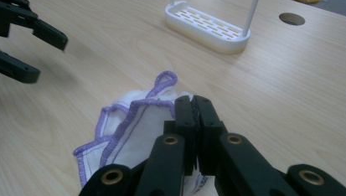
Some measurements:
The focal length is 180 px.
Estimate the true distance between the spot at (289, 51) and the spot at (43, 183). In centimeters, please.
The distance is about 38.1 cm.

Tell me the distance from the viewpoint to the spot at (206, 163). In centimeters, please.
The depth is 7.7 cm.

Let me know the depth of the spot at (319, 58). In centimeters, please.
The depth is 29.0 cm.

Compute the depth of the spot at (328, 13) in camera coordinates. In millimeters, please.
That's 378 mm.

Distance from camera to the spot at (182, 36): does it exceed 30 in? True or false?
false

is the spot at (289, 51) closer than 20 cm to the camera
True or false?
false

